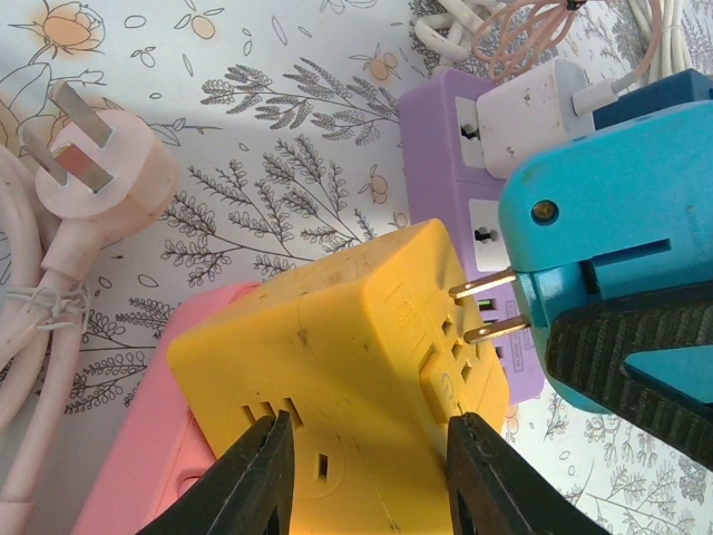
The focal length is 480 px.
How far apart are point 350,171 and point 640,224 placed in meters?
0.14

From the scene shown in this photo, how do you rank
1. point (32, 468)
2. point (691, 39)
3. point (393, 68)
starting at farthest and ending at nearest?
point (691, 39)
point (393, 68)
point (32, 468)

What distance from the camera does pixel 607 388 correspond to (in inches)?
4.08

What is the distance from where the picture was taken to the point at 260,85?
0.20m

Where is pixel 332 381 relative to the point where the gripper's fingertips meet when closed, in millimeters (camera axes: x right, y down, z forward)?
(-7, -12, 0)

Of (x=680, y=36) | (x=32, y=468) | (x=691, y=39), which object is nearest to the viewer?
(x=32, y=468)

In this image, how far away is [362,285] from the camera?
9.1 centimetres

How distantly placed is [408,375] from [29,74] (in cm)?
15.0

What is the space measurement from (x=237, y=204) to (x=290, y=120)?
0.05 m

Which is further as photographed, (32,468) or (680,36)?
(680,36)

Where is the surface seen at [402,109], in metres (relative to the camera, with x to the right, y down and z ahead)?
(0.023, -0.079, 0.241)

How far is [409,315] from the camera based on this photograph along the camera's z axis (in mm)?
100

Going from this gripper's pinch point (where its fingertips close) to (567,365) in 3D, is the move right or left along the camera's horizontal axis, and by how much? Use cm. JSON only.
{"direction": "right", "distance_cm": 4.4}

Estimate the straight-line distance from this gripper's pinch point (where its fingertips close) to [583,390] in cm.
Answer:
4.9

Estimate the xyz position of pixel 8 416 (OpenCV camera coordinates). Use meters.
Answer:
(-0.094, 0.040, 0.130)

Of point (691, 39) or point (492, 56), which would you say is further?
point (691, 39)

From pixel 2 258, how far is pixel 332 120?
0.450 ft

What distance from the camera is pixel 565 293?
0.11 meters

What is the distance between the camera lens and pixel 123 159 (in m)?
0.14

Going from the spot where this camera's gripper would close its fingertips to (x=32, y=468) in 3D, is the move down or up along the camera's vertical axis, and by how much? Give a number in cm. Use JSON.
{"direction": "down", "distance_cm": 2.0}

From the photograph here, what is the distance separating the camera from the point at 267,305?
0.332ft

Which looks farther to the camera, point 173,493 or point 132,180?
point 132,180

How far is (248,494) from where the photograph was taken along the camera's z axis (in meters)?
0.07

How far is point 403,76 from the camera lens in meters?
0.25

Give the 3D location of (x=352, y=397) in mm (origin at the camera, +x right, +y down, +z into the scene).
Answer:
(-1, 26, 95)

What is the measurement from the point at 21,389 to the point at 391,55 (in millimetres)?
214

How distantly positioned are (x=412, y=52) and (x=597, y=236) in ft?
0.62
